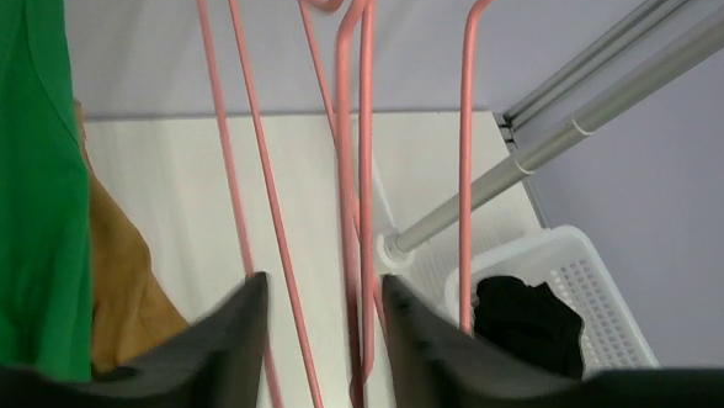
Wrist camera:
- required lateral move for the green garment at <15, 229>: Left.
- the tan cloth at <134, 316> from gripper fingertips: 353 millimeters.
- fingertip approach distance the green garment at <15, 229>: 80 millimeters.
